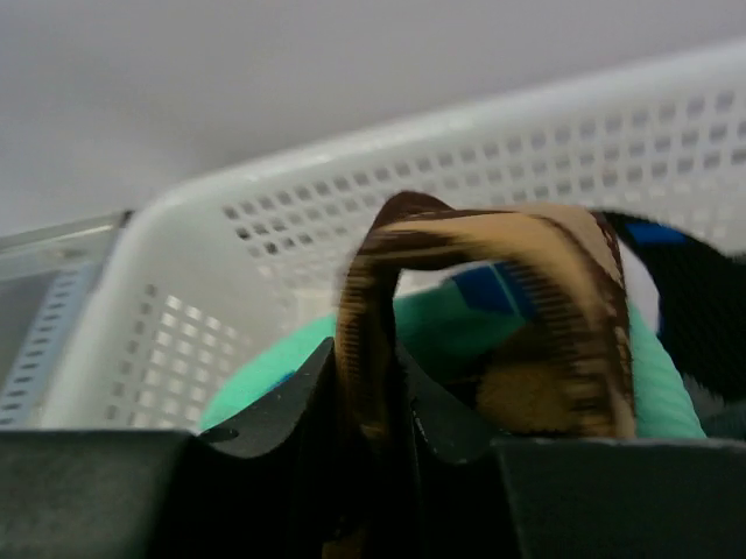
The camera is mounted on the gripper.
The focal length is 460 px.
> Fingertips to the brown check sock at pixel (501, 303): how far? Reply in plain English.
Measured at the fingertips, my distance to the brown check sock at pixel (501, 303) is 0.047 m.
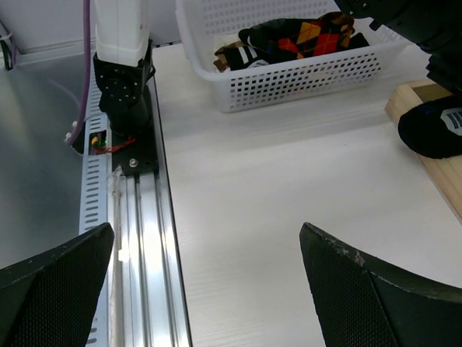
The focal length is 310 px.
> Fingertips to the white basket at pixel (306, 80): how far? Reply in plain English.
Measured at the fingertips, my distance to the white basket at pixel (306, 80) is 0.397 m.
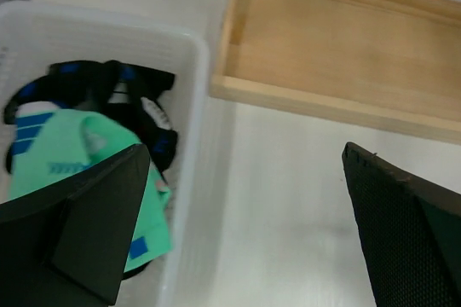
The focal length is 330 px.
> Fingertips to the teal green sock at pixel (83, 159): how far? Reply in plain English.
Measured at the fingertips, my distance to the teal green sock at pixel (83, 159) is 0.230 m.
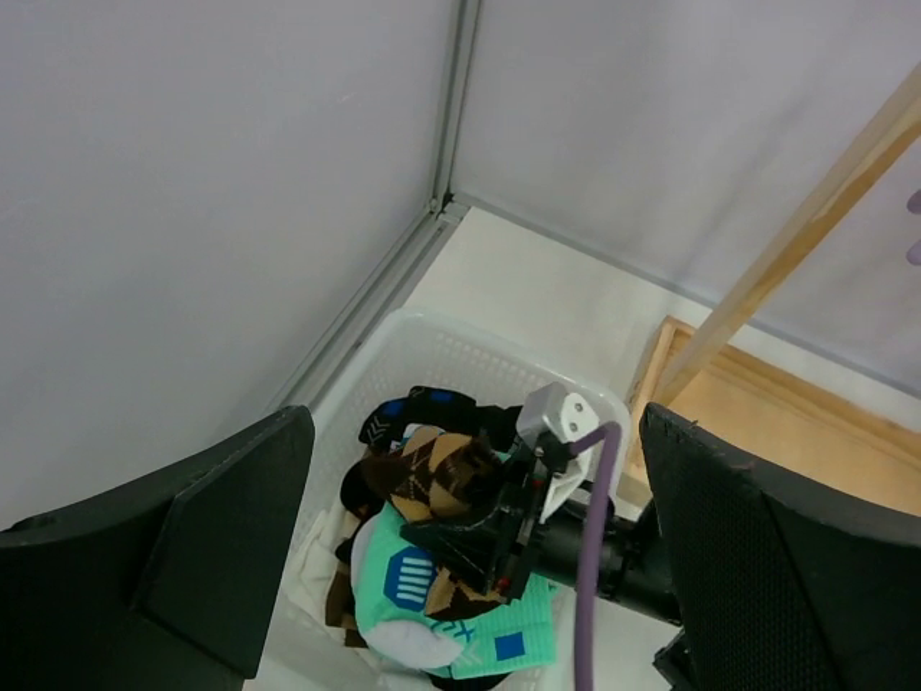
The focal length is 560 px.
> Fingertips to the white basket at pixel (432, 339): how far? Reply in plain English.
Measured at the fingertips, my distance to the white basket at pixel (432, 339) is 0.444 m.
